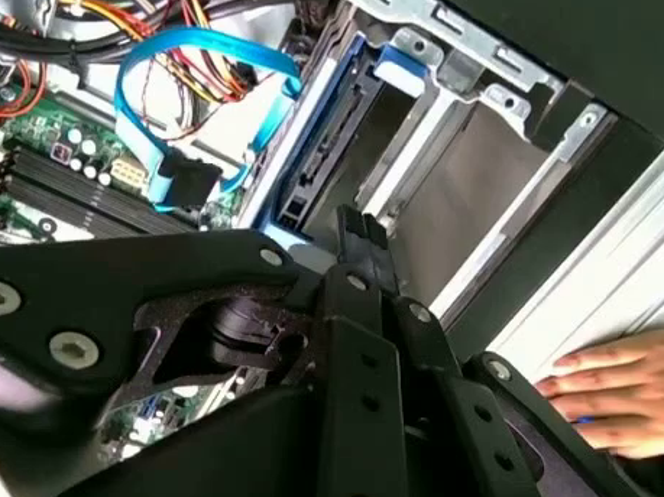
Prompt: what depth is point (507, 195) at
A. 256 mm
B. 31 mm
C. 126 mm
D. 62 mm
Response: A

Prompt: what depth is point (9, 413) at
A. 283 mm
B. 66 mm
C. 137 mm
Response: B

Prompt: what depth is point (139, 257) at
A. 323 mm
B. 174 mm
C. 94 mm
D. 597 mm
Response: C

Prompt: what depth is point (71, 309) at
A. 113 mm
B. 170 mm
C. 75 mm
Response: C

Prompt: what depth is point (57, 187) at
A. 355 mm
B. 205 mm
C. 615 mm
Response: A

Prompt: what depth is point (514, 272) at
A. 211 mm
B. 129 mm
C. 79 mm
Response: A

